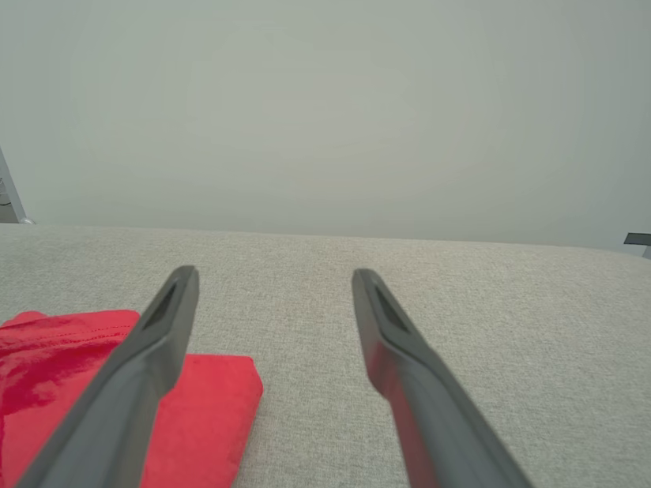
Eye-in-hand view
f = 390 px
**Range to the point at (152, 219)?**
29.1 inches

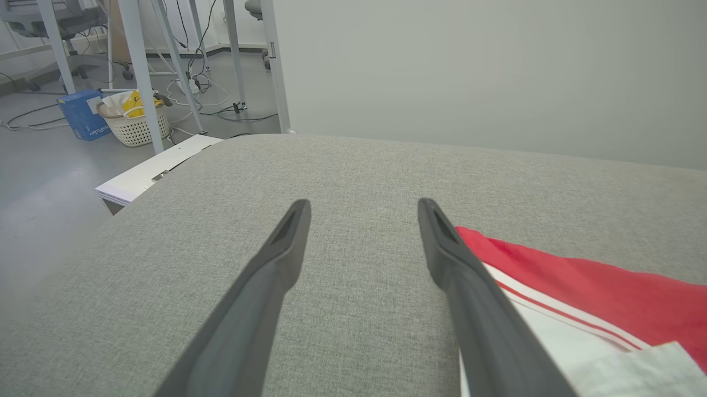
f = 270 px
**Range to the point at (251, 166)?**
14.3 inches

